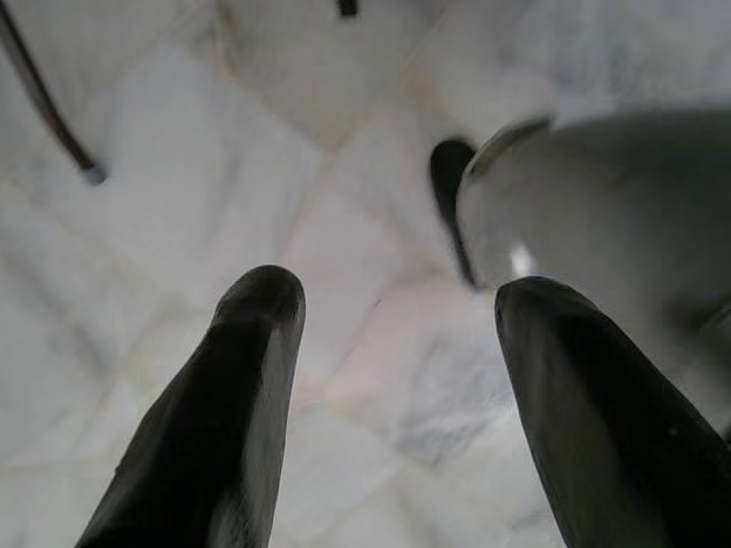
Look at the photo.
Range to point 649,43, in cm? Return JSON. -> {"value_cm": 53.9}
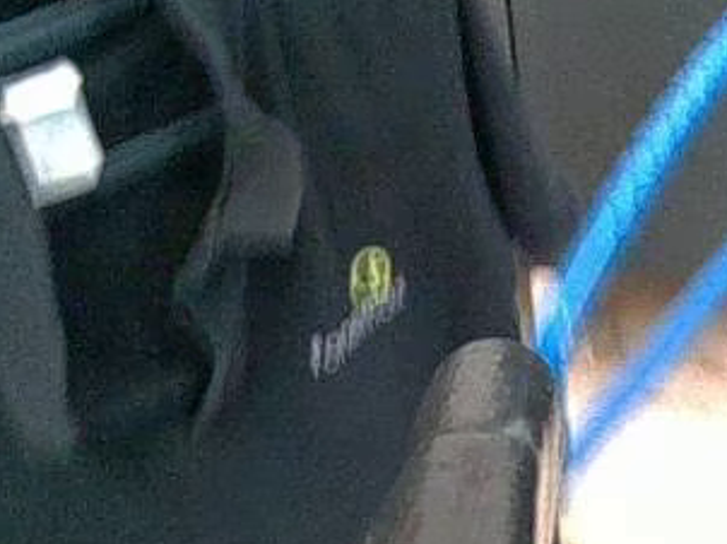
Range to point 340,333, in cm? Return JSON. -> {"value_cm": 43.9}
